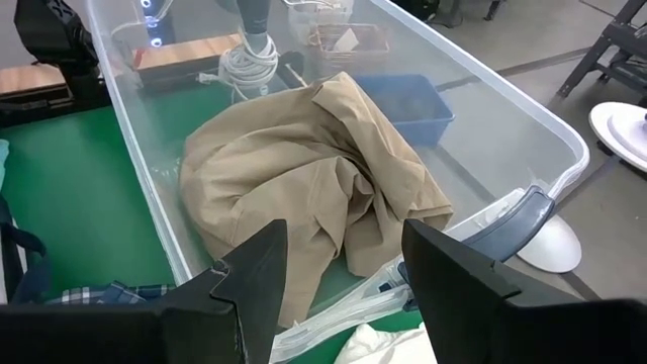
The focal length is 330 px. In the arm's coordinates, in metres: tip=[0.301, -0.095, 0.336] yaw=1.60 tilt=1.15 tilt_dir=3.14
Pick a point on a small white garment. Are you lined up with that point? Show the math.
Small white garment: at (374, 347)
Spot straight below the gripper: (332, 322)
Gap right in the image ≈ 0.072 m
Gap up in the image ≈ 0.069 m (measured parallel to the ground, though from here the point appears below the landing spot)
Image right, in the arm's axes = (cos(yaw), sin(yaw)) = (cos(1.60), sin(1.60)) = (-0.029, 1.000)
Image up, in the arm's axes = (-sin(yaw), cos(yaw)) = (-1.000, -0.029)
Move = gap right × image right + gap up × image up = 0.072 × (-0.029, 1.000) + 0.069 × (-1.000, -0.029) = (-0.071, 0.070) m
New position = tip + move = (0.301, -0.095) + (-0.071, 0.070) = (0.230, -0.025) m
Length of the move = √((-0.071)² + 0.070²) = 0.100 m
Lined up (within 0.02 m)? 0.100 ≥ 0.02, so no
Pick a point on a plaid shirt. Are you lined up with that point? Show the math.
Plaid shirt: at (113, 293)
Spot straight below the gripper: (332, 322)
Gap right in the image ≈ -0.209 m
Gap up in the image ≈ 0.093 m
Image right, in the arm's axes = (cos(yaw), sin(yaw)) = (cos(1.60), sin(1.60)) = (-0.029, 1.000)
Image up, in the arm's axes = (-sin(yaw), cos(yaw)) = (-1.000, -0.029)
Move = gap right × image right + gap up × image up = -0.209 × (-0.029, 1.000) + 0.093 × (-1.000, -0.029) = (-0.087, -0.212) m
New position = tip + move = (0.301, -0.095) + (-0.087, -0.212) = (0.214, -0.307) m
Length of the move = √((-0.087)² + (-0.212)²) = 0.229 m
Lined up (within 0.02 m)? 0.229 ≥ 0.02, so no
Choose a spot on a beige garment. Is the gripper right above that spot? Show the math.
Beige garment: at (299, 157)
Spot straight below the gripper: (332, 322)
Gap right in the image ≈ -0.025 m
Gap up in the image ≈ 0.233 m
Image right, in the arm's axes = (cos(yaw), sin(yaw)) = (cos(1.60), sin(1.60)) = (-0.029, 1.000)
Image up, in the arm's axes = (-sin(yaw), cos(yaw)) = (-1.000, -0.029)
Move = gap right × image right + gap up × image up = -0.025 × (-0.029, 1.000) + 0.233 × (-1.000, -0.029) = (-0.232, -0.032) m
New position = tip + move = (0.301, -0.095) + (-0.232, -0.032) = (0.069, -0.127) m
Length of the move = √((-0.232)² + (-0.032)²) = 0.234 m
Lined up (within 0.02 m)? 0.234 ≥ 0.02, so no
